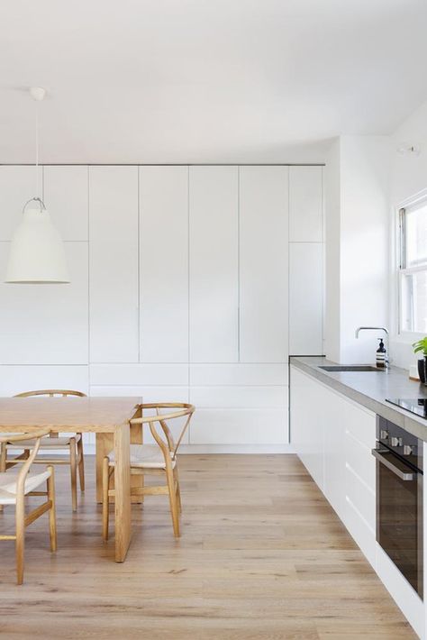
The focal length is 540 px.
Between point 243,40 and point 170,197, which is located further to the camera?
point 170,197

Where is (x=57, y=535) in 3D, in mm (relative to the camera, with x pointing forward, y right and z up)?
(3105, -893, -1233)

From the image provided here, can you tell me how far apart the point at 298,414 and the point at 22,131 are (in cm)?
311

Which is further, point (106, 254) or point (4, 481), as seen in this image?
point (106, 254)

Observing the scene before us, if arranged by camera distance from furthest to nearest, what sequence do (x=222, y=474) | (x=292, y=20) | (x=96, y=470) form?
(x=222, y=474), (x=96, y=470), (x=292, y=20)

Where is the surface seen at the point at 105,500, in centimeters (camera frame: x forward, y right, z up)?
(289, -57, -96)

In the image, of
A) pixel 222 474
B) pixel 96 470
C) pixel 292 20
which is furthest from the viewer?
pixel 222 474

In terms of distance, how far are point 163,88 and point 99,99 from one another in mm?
456

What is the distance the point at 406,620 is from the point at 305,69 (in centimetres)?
277

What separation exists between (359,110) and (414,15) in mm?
1196

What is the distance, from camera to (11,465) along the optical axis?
362 cm

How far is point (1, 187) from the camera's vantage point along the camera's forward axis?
495cm

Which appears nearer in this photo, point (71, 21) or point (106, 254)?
point (71, 21)

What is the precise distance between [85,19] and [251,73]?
990mm

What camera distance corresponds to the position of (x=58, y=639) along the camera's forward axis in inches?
82.5

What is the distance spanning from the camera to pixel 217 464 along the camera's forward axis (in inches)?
182

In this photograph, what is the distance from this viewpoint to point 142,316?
493cm

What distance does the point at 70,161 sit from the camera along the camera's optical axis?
16.0 feet

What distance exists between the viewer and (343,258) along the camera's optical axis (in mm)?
4262

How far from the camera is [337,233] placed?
4332 millimetres

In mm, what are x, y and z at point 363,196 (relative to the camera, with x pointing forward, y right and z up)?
(4262, 1177, 972)

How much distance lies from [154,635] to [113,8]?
2.65 metres

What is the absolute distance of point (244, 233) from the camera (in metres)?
4.94
